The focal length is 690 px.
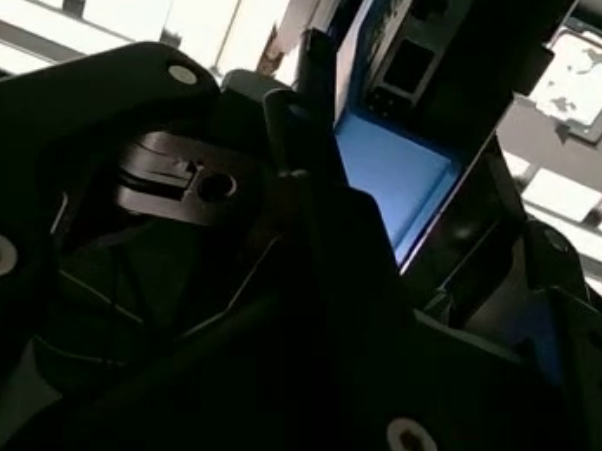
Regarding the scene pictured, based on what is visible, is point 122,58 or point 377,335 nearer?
point 377,335

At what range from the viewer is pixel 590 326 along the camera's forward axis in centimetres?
9.7

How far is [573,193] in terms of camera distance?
29.3 cm

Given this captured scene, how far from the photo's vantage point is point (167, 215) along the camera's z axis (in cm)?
11.1

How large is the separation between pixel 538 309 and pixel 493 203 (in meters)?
0.03

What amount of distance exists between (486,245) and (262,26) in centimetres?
16.6

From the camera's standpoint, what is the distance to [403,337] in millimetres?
78

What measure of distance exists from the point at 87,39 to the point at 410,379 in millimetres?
241

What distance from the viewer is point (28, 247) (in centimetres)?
7.0

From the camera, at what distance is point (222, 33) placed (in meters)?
0.27

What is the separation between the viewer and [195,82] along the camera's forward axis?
0.11 meters

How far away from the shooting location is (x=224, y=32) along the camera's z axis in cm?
26.7

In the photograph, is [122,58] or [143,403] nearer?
[143,403]

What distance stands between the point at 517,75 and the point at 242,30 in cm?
17.9

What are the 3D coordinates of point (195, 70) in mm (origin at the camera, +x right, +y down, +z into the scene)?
(-17, -25, 109)

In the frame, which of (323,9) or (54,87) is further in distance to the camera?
(323,9)

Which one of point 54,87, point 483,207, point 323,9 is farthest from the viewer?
point 323,9

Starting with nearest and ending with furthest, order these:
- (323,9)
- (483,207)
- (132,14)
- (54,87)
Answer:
(54,87), (483,207), (323,9), (132,14)

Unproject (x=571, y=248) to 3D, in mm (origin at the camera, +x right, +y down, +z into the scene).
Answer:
(49, 4, 123)

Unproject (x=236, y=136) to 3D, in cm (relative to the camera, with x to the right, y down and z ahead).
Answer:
(-1.1, -1.5, 11.3)

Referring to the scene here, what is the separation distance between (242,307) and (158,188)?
1.26 inches

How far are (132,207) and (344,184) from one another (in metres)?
0.03

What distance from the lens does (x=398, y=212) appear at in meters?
0.12
